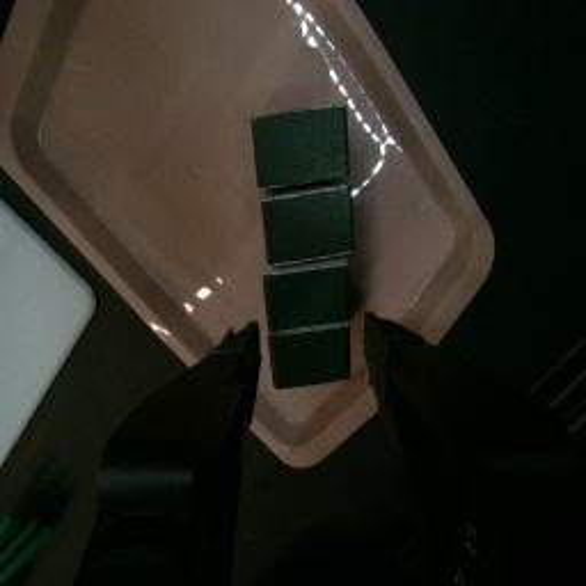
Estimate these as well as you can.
Q: distance from camera to the sushi roll at pixel (305, 248)? Give it in cm. A rough figure will do.
A: Approx. 16 centimetres
Q: How far away does the pink tray at pixel (161, 138) sit from the point where this was shot? Give it in cm. A rough figure will do.
A: Approx. 18 centimetres
Q: The point at (442, 339) — depth? Give it in cm. A rough figure will do.
A: Approx. 21 centimetres
Q: Compare the depth of the point at (111, 278) and the point at (207, 417). Which is farther?
A: The point at (111, 278)
